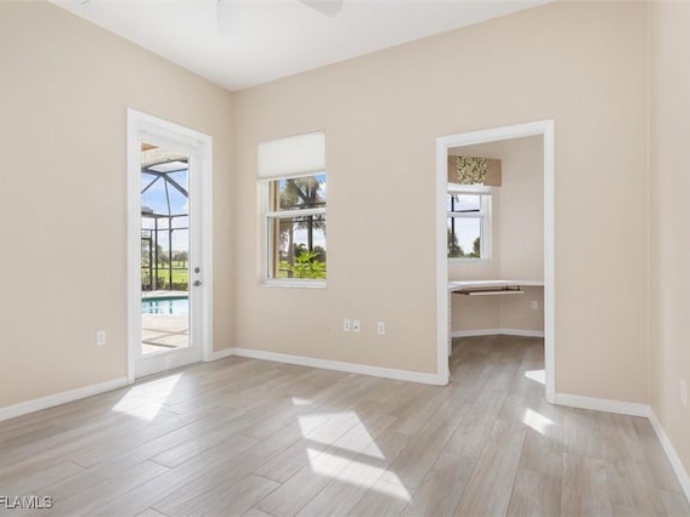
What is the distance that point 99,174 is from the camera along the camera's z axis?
135 inches

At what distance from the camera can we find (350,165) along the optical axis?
13.1 ft

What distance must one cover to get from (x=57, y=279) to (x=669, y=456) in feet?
14.0

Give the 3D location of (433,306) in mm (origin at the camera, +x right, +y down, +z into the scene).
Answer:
(804, 436, 3544)

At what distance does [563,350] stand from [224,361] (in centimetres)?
341

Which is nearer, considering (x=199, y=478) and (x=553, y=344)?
(x=199, y=478)

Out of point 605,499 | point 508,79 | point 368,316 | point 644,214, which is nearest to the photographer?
point 605,499

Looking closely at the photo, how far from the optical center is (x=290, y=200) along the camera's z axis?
15.1 feet

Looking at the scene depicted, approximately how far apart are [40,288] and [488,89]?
3.91 meters

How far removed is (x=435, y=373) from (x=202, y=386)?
2.09 meters

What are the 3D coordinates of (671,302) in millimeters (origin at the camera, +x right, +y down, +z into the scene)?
(1828, 248, 2142)

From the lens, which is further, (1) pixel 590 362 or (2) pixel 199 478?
(1) pixel 590 362

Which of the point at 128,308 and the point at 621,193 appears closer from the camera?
the point at 621,193

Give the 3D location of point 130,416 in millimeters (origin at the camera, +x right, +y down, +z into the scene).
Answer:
(-1531, 1135, 2861)

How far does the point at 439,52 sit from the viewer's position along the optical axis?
353 centimetres

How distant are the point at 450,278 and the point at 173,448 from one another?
14.5 feet

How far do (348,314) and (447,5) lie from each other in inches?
113

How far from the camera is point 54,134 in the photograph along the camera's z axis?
3.14 meters

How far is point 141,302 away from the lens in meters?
3.81

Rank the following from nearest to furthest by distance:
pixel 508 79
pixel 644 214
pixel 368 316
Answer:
1. pixel 644 214
2. pixel 508 79
3. pixel 368 316

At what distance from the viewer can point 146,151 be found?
3967mm

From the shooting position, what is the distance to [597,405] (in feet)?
9.36

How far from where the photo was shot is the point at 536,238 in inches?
221
